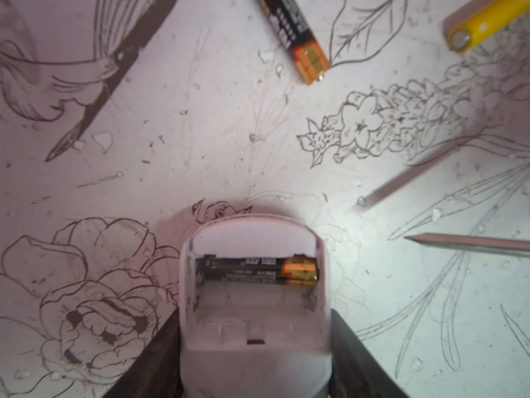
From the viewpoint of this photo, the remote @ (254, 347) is 79 mm away.
